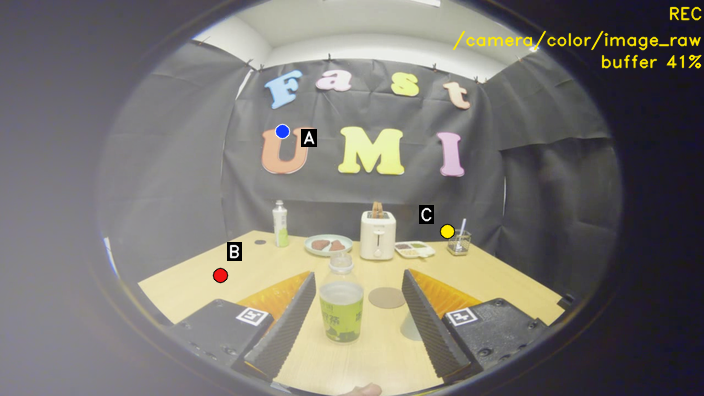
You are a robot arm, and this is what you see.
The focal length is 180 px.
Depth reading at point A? Roughly 849 mm
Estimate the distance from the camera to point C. Roughly 889 mm
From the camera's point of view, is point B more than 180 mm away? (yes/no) Yes
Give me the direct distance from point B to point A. Roughly 853 mm
